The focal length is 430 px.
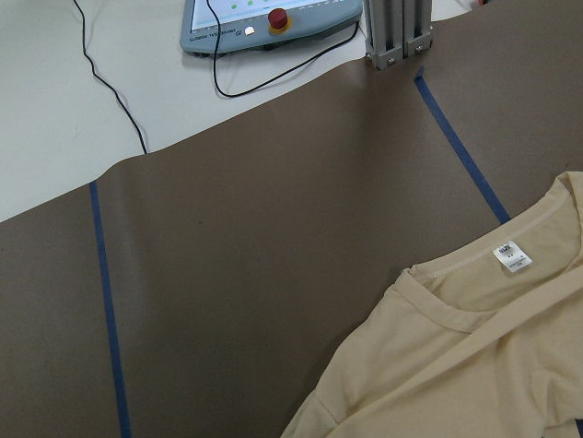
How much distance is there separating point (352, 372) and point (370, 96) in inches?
11.45

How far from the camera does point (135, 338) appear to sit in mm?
431

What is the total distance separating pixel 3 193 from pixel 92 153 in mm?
165

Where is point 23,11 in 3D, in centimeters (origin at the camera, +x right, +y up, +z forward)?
(-56.6, 43.8, 89.3)

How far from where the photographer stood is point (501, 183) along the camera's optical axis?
40.0 cm

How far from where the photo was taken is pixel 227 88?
66.6 cm

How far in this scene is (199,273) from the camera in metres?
0.442

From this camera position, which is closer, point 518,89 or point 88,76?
point 518,89

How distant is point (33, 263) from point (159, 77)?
36.7 cm

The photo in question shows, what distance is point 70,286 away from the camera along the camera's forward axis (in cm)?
47.5

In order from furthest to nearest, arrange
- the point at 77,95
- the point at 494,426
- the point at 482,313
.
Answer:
the point at 77,95, the point at 482,313, the point at 494,426

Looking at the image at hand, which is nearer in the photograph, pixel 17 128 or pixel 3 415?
pixel 3 415

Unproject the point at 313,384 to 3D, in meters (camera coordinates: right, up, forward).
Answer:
(0.019, -0.145, 0.374)

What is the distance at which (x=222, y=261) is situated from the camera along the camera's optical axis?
0.441 m

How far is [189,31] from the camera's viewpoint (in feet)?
2.310

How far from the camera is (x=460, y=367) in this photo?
35.0 centimetres

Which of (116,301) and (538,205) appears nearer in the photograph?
(538,205)

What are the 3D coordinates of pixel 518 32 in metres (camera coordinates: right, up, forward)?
(0.245, 0.201, 0.457)

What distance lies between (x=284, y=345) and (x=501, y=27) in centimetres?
41.0

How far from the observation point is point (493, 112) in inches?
16.90

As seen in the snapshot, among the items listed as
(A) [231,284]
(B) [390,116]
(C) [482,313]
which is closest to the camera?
(C) [482,313]

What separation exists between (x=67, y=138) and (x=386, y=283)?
0.592m

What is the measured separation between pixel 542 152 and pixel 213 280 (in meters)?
0.343
